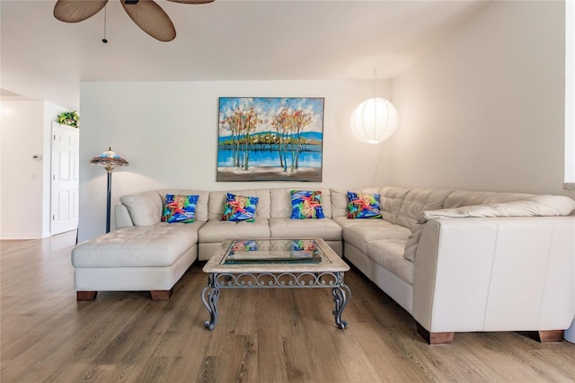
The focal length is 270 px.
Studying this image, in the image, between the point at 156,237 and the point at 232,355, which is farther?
the point at 156,237

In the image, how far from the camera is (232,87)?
394 centimetres

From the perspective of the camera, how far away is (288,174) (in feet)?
12.9

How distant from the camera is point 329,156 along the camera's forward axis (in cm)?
398

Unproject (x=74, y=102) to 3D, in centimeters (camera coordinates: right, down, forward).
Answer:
(-374, -157, 473)

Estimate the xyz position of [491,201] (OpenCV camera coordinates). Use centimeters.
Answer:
(146, 7, 192)

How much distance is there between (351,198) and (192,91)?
9.01 feet

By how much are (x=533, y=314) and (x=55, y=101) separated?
261 inches

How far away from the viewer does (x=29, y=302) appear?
212 cm

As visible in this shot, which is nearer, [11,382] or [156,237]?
[11,382]

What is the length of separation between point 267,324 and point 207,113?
3134 millimetres

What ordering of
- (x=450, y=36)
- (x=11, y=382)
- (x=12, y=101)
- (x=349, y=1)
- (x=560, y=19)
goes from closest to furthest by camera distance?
(x=11, y=382) < (x=560, y=19) < (x=349, y=1) < (x=450, y=36) < (x=12, y=101)

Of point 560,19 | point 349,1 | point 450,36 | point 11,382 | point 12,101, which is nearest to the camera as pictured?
point 11,382

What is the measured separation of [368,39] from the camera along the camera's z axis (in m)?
2.77

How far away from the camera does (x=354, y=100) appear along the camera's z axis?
3961 millimetres

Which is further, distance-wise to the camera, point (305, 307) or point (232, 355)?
point (305, 307)

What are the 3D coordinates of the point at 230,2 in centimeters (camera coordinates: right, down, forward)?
(-47, -155, 221)

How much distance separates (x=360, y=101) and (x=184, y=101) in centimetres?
258

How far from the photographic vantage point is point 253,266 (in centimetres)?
166

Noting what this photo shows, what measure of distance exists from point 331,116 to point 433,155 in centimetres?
153

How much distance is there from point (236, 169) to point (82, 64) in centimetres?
228

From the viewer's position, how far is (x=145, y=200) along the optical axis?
3.09 m

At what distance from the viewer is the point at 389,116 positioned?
324 centimetres
